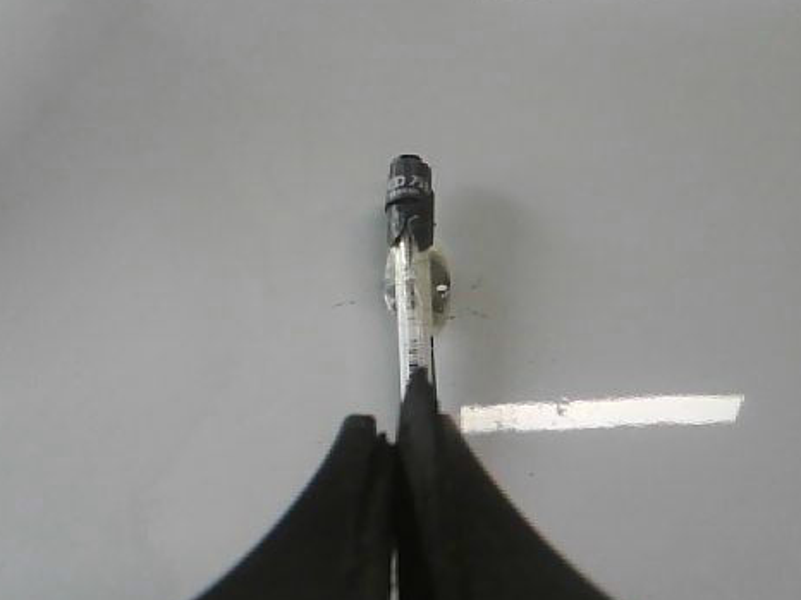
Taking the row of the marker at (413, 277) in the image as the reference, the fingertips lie below it.
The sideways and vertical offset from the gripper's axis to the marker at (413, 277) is 9 millimetres to the right and 50 millimetres down.
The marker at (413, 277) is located 242 millimetres from the end effector's fingertips.
